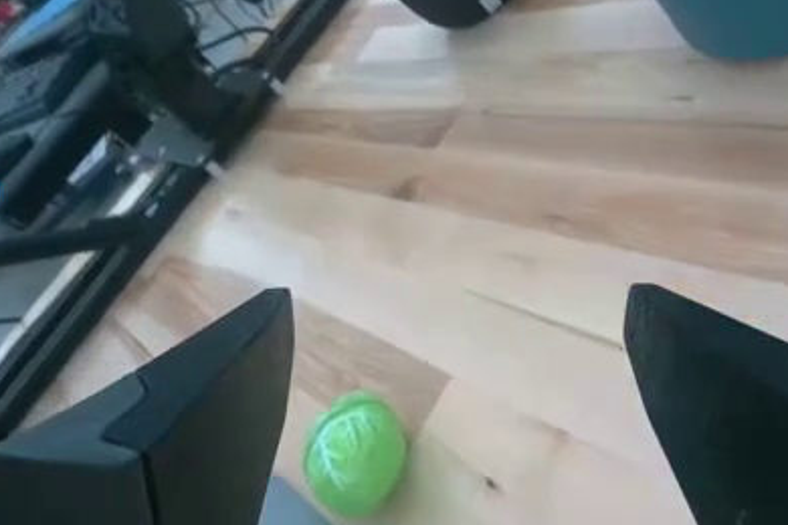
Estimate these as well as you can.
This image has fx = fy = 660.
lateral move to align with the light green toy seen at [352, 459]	left by 0.030 meters
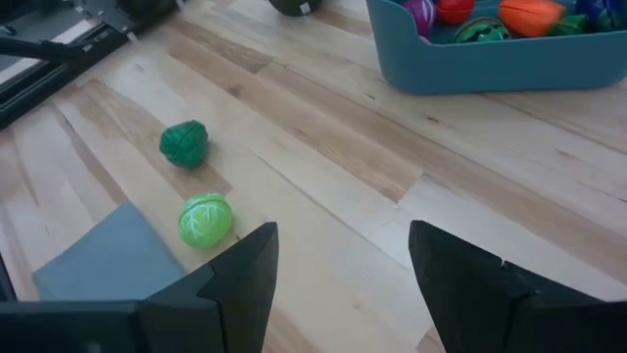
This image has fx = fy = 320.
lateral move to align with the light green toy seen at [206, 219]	left by 0.107 meters
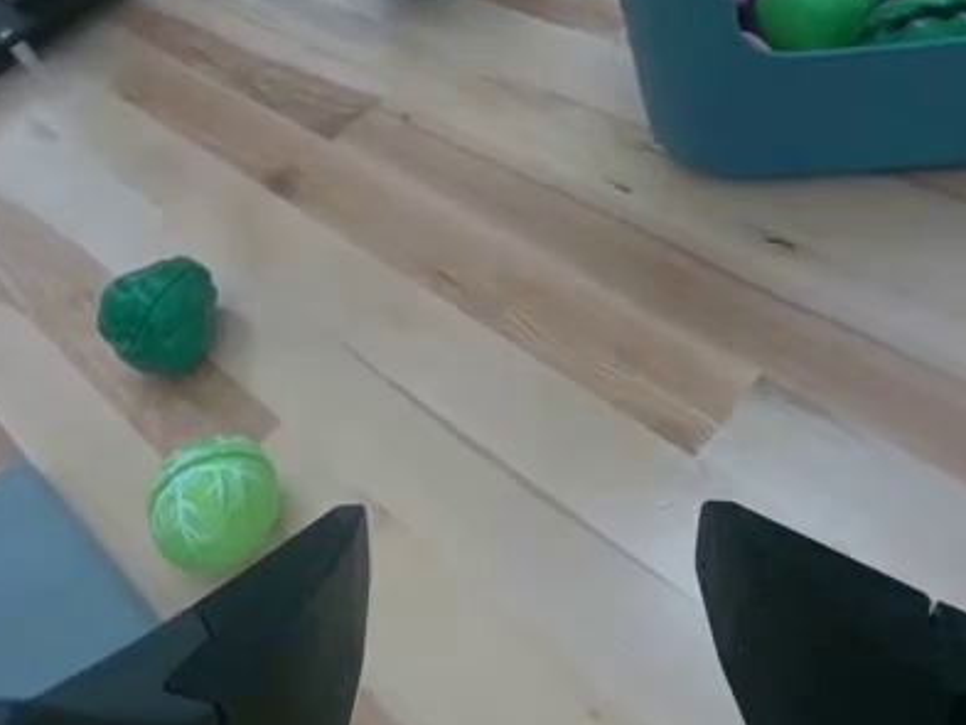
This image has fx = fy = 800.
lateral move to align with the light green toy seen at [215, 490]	left by 0.098 meters
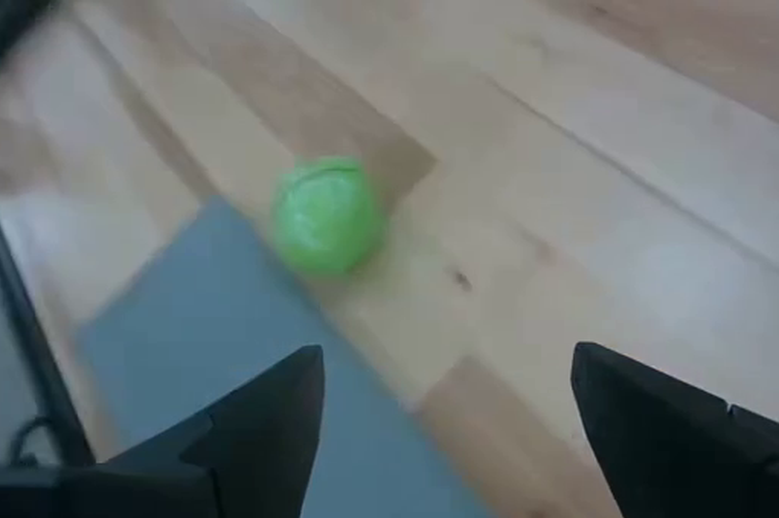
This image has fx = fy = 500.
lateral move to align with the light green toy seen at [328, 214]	left by 0.041 meters
